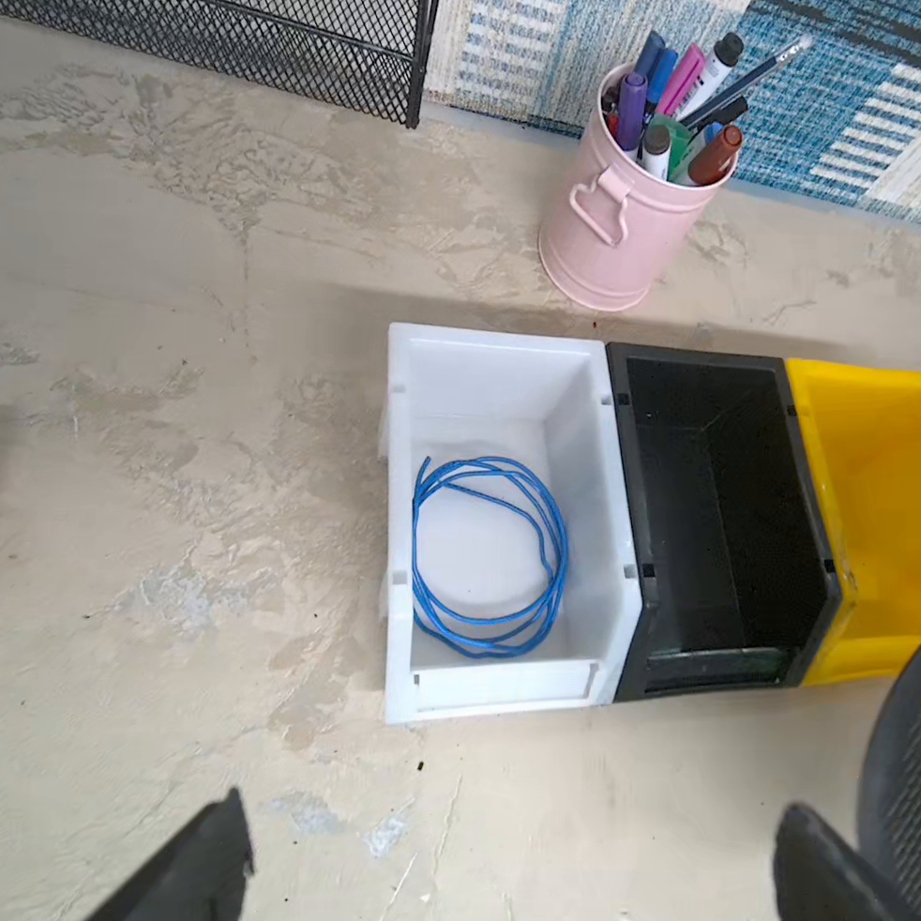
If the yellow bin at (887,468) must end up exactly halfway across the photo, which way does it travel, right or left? left
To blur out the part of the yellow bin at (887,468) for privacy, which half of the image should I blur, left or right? right
